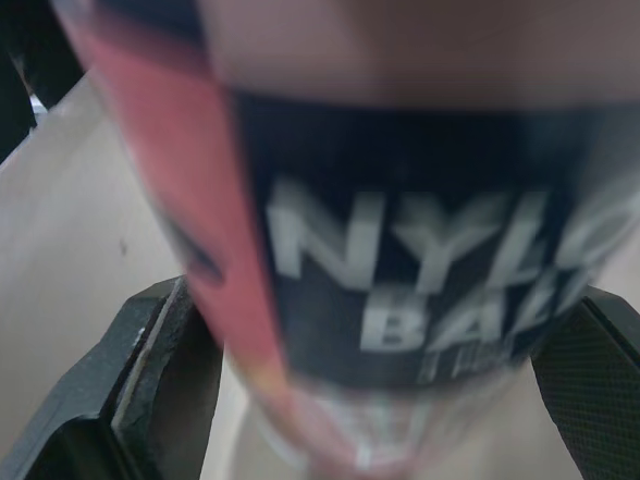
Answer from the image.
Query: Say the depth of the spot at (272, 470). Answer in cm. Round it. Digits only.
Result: 9
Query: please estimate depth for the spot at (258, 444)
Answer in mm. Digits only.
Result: 95
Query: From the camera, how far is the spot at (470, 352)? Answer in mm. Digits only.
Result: 67
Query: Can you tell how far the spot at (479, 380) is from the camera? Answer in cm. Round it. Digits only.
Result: 7
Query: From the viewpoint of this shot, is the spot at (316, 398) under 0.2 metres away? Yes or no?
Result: yes
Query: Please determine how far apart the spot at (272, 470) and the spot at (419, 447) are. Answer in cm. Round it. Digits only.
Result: 3
